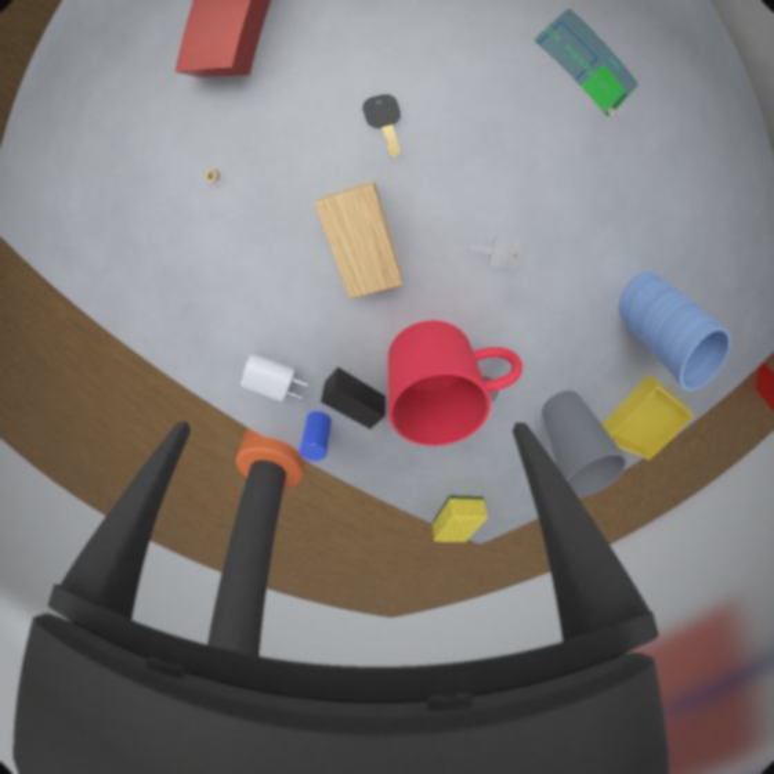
Centering the tool tip on the plug calls for a sideways translation of 0.10m left.
Distance from the claw tips to the box seen at [354, 398] is estimated at 0.23m.
In the photo, the key seen at [383, 118] is found to the right of the gripper.
